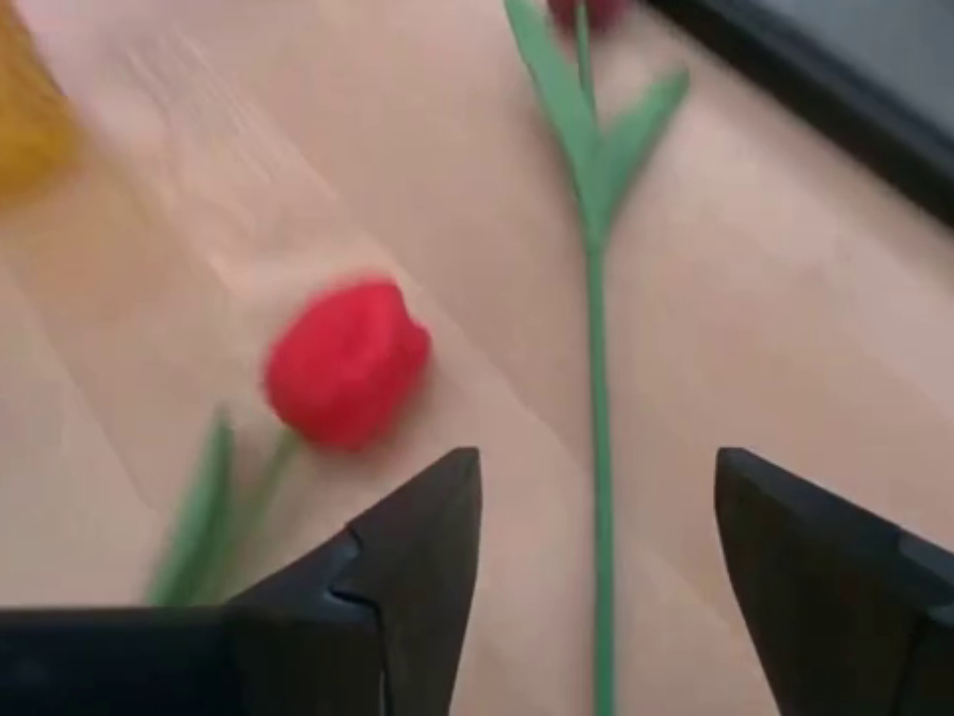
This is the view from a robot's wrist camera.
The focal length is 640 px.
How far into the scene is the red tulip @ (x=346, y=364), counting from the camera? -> 152 mm
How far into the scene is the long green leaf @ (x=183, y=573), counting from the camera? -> 142 mm
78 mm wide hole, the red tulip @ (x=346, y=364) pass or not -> Yes
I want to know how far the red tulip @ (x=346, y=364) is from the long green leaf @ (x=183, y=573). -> 58 mm
